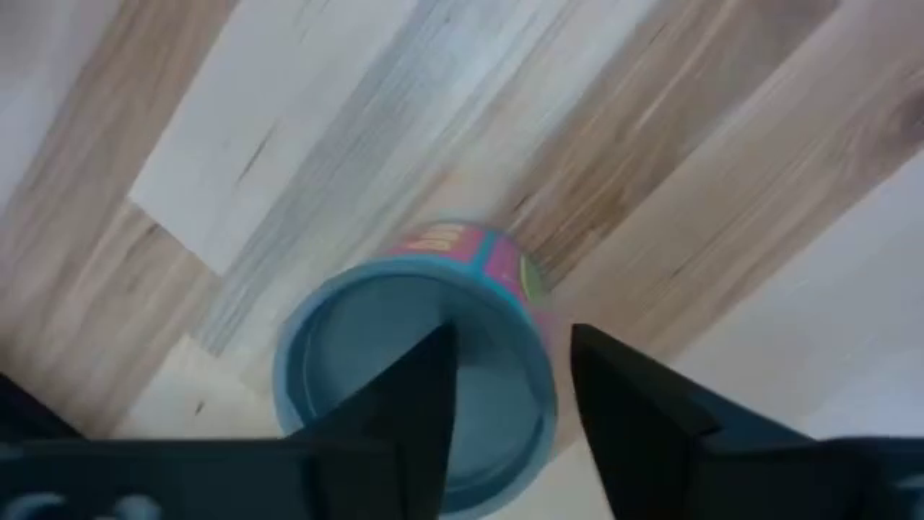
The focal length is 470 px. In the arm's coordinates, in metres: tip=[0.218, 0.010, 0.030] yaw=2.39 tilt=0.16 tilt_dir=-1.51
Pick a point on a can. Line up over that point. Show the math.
Can: at (456, 275)
Spot straight below the gripper: (509, 346)
Gap right in the picture ≈ -0.011 m
Gap up in the picture ≈ 0.020 m
Picture right, in the arm's axes = (cos(yaw), sin(yaw)) = (cos(2.39), sin(2.39)) = (-0.731, 0.683)
Picture up, in the arm's axes = (-sin(yaw), cos(yaw)) = (-0.683, -0.731)
Move = gap right × picture right + gap up × picture up = -0.011 × (-0.731, 0.683) + 0.020 × (-0.683, -0.731) = (-0.006, -0.022) m
New position = tip + move = (0.218, 0.010) + (-0.006, -0.022) = (0.212, -0.012) m
Distance to move = √((-0.006)² + (-0.022)²) = 0.023 m
Lined up before moving (within 0.02 m)? 0.023 ≥ 0.02, so no
